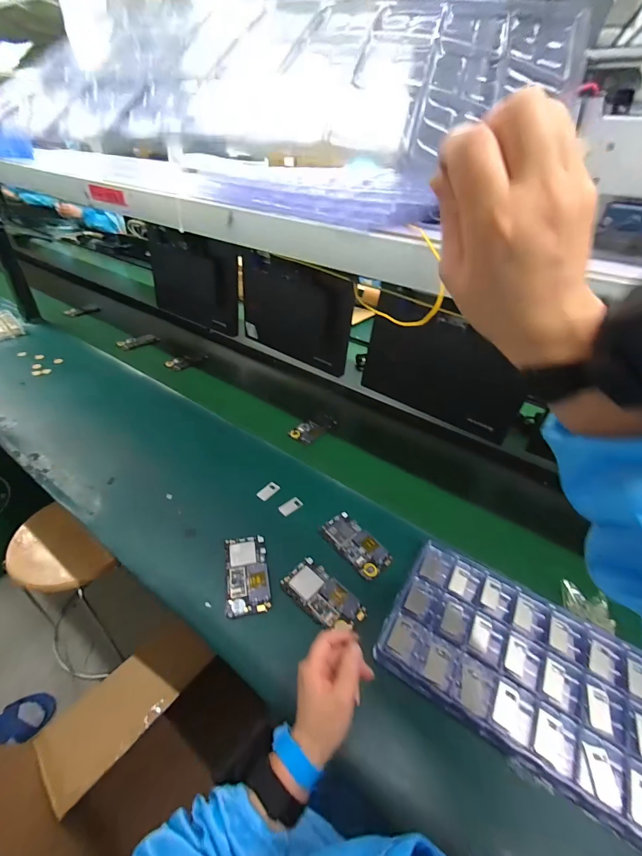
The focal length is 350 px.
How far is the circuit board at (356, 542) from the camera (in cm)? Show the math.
Opposite edges: (331, 518), (382, 571)
Actual size ≈ 13.0 cm
Size in pixels = √((382 − 331)² + (571 − 518)²) = 74 px
Depth = focal length × actual size ÷ size in pixels = 350 × 13.0 ÷ 74 = 61.5 cm
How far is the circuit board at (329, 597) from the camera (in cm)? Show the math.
Opposite edges: (294, 568), (354, 626)
Actual size ≈ 12.8 cm
Size in pixels = √((354 − 294)² + (626 − 568)²) = 83 px
Depth = focal length × actual size ÷ size in pixels = 350 × 12.8 ÷ 83 = 54.0 cm
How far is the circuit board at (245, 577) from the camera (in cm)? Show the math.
Opposite edges: (241, 538), (249, 615)
Actual size ≈ 12.3 cm
Size in pixels = √((249 − 241)² + (615 − 538)²) = 77 px
Depth = focal length × actual size ÷ size in pixels = 350 × 12.3 ÷ 77 = 55.9 cm
